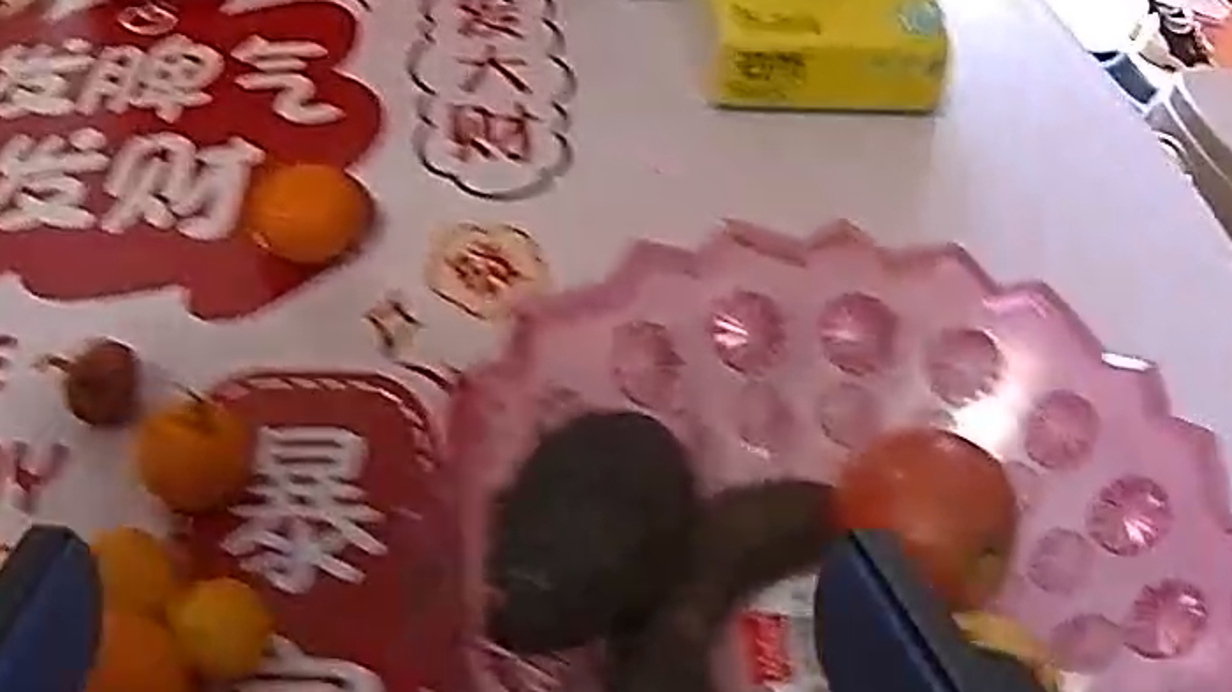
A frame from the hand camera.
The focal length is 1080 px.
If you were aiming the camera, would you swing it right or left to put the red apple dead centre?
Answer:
Right.
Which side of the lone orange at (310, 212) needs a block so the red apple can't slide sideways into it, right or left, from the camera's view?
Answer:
Right.
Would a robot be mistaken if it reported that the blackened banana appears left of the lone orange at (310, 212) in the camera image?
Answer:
Yes.
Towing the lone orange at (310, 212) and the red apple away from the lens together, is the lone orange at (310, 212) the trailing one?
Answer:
No.
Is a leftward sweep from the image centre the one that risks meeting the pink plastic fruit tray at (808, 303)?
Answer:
No.
